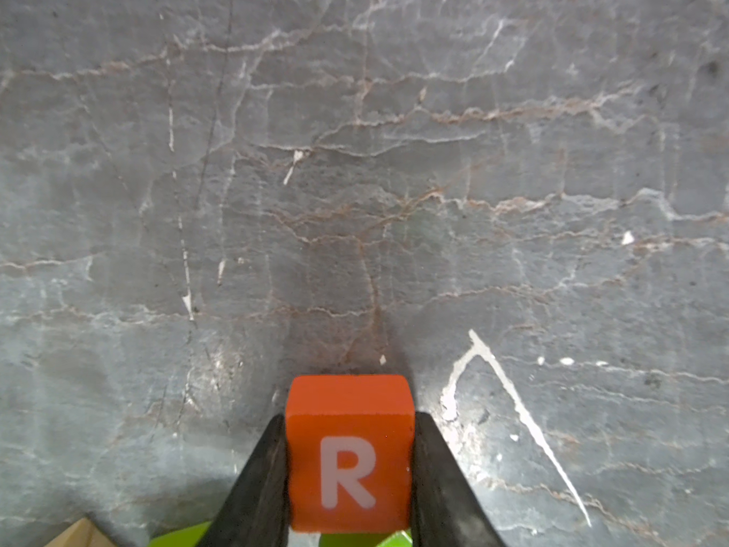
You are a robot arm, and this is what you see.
How wide do my fingers need to spread to hold the orange block near [347, 415]? -> 2.8 cm
What is the distance between the camera and the orange block near [347, 415]? -> 8.1 cm
